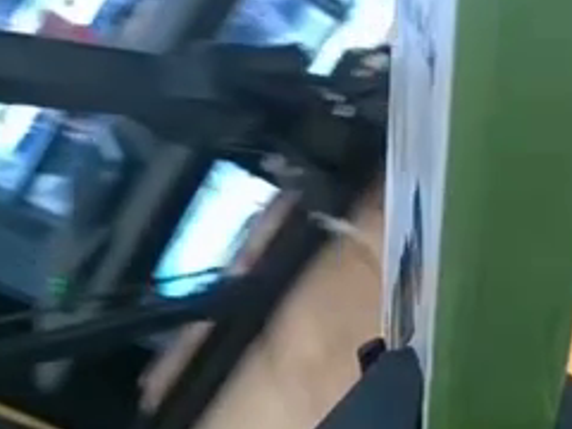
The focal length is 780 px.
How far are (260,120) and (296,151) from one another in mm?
39

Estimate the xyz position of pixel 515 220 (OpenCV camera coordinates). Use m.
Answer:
(0.019, 0.000, 0.061)

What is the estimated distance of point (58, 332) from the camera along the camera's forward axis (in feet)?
2.061

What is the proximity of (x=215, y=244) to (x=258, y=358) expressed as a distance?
0.784 ft

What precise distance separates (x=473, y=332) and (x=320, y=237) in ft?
1.872

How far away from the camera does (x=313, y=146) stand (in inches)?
24.13

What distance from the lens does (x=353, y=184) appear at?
0.618 metres

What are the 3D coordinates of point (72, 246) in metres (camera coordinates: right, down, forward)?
(-0.282, 0.044, 1.088)

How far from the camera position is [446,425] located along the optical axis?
7.1 centimetres

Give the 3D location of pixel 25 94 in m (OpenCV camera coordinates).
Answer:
(-0.166, -0.077, 0.530)

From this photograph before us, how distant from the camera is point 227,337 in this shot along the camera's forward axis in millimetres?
663

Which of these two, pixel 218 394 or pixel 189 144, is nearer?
pixel 189 144

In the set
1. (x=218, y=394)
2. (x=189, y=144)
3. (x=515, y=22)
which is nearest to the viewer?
(x=515, y=22)

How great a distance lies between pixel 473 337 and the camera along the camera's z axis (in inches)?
2.61

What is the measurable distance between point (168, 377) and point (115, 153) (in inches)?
19.19

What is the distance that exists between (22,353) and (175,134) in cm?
21.2

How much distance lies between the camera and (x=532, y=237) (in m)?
0.061

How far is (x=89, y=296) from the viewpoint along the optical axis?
3.176 ft

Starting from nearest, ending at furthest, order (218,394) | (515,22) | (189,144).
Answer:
(515,22) < (189,144) < (218,394)

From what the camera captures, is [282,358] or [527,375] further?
[282,358]

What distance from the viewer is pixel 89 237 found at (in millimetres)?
1056

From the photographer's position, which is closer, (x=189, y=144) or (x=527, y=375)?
(x=527, y=375)

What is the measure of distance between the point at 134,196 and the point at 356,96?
1.557 feet
